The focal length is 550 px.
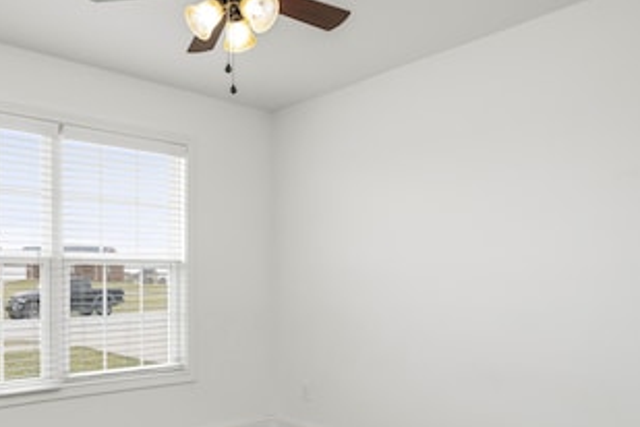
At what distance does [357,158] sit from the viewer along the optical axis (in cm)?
432

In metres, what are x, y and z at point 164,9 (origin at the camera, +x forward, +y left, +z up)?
(2.93, 0.83, 1.05)

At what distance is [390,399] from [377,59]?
2276 mm

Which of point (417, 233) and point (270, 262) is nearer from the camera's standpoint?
point (417, 233)

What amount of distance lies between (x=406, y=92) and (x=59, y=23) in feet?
7.47

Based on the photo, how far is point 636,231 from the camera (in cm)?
313

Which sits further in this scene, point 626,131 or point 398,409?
point 398,409

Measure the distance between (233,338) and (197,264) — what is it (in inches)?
27.4

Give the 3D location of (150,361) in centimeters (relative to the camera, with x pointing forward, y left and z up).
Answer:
(379, 124, -109)

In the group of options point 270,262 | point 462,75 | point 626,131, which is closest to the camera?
point 626,131

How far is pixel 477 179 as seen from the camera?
3706 millimetres

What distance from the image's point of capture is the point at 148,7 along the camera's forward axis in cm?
289

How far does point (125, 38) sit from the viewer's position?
10.6 ft

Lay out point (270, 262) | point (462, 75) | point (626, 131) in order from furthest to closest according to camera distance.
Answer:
1. point (270, 262)
2. point (462, 75)
3. point (626, 131)

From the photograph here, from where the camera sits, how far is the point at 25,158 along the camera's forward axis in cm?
319

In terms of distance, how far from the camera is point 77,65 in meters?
3.51

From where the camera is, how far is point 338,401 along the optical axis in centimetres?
417

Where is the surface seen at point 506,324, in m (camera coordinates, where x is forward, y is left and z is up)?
(3.49, -1.04, -0.67)

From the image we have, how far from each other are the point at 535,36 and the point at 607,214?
3.48ft

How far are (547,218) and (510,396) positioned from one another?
1.03 meters

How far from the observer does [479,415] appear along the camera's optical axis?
3505 mm

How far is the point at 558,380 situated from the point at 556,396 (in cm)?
9
